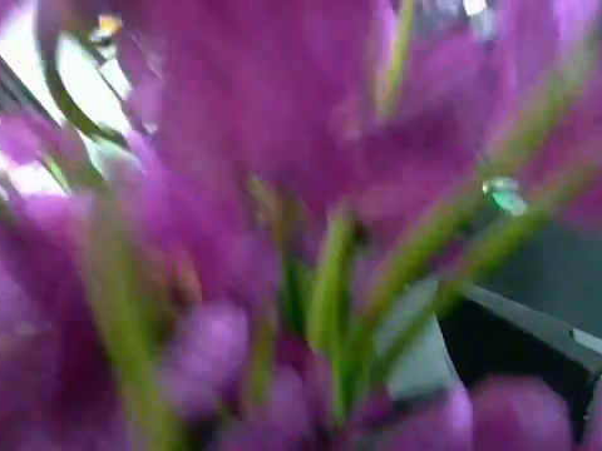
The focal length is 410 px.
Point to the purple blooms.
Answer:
[257,226]

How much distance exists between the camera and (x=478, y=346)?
8.8cm

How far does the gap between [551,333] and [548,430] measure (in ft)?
0.05

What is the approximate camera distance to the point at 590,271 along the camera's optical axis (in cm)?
36.6

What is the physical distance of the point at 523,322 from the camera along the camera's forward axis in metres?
0.08

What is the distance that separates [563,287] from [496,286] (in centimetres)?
6.0

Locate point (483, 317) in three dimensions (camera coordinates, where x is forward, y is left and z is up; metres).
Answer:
(0.087, -0.039, -0.020)

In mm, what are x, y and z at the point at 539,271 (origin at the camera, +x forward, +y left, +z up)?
(398, -232, -44)

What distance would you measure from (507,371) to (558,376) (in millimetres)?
13

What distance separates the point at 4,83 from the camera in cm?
41.5

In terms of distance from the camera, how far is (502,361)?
0.265ft

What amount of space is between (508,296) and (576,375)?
1.215 ft

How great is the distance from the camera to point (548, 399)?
0.227ft

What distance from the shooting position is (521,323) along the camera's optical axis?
7.8 cm

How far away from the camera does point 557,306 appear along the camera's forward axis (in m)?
0.36
